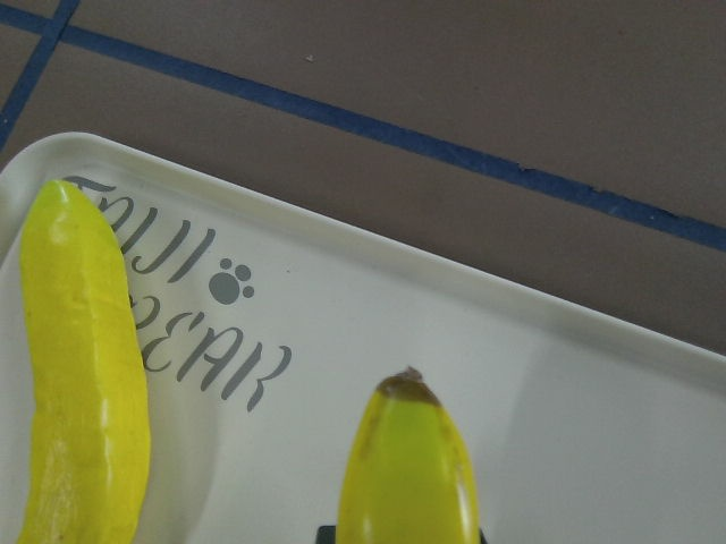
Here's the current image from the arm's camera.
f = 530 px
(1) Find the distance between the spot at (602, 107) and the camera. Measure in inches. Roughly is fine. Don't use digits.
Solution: Nine inches
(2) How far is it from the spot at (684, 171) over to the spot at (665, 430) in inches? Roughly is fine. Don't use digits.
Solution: Four inches
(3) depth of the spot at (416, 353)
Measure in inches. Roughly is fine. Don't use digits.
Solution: Eight inches
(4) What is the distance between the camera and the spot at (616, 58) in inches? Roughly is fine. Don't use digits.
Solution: Nine inches
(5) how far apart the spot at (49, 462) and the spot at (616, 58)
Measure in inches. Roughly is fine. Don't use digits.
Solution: Eleven inches
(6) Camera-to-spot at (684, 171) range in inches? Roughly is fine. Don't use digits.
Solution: Nine inches
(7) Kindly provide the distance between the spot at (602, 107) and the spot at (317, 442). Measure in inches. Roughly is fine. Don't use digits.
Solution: Seven inches
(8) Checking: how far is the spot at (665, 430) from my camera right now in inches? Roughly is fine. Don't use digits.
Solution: Eight inches
